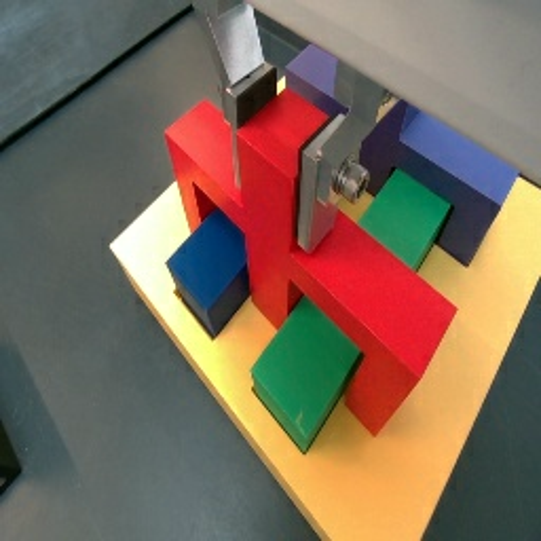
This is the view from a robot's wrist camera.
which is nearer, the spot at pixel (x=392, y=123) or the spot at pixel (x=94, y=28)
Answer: The spot at pixel (x=392, y=123)
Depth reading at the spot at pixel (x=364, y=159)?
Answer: Approx. 23.5 cm
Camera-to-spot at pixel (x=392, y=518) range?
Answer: Approx. 15.9 cm
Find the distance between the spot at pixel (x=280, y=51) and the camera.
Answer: Approx. 40.6 cm
